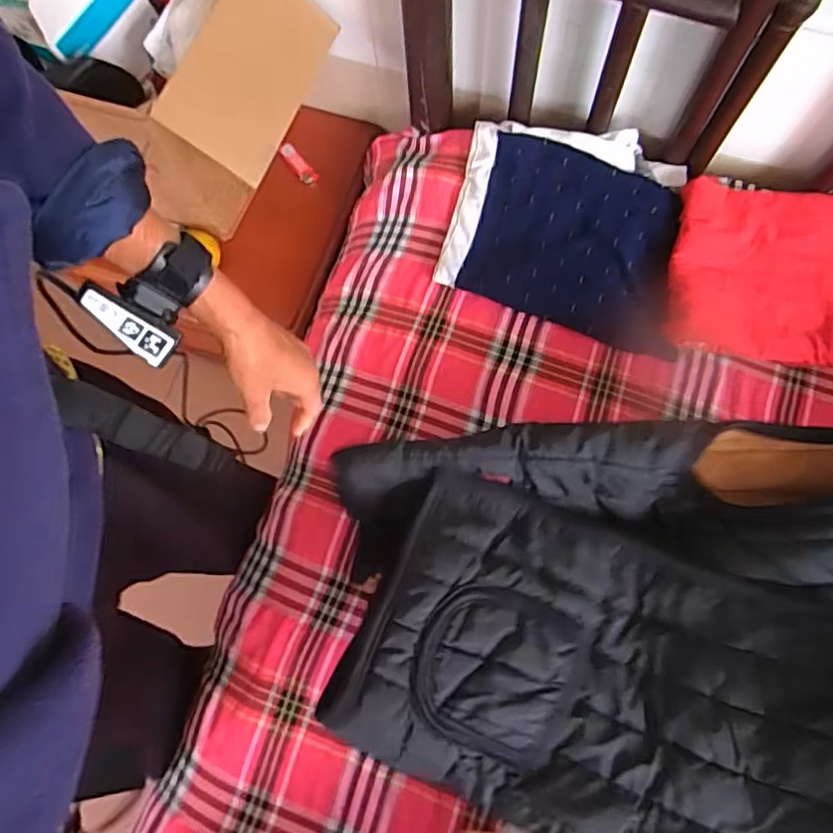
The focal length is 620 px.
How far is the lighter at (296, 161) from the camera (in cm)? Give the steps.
Opposite edges: (282, 144), (314, 184)
Real span ≈ 7.8 cm
Span in the image = √((314 − 282)² + (184 − 144)²) = 51 px
Distance = focal length × real span / span in the image = 620 × 7.8 / 51 = 94.8 cm
